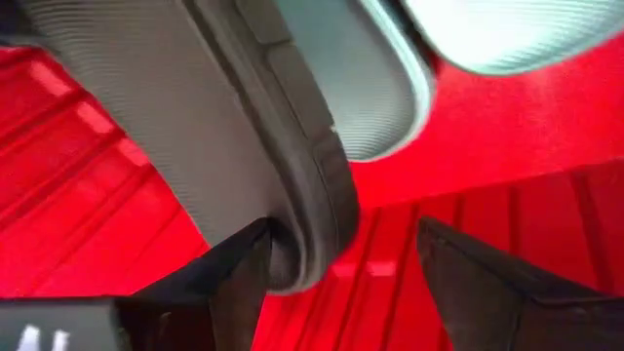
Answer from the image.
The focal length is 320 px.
Of point (159, 126) and point (269, 136), is the latter farther from the camera? no
Which has the lower depth value, point (434, 61) or point (324, 113)? point (324, 113)
Quick check: how far is point (399, 81) from point (269, 136)? roughly 7.1 cm
Of point (510, 24) and point (399, 81), which one is farther from the camera? point (399, 81)
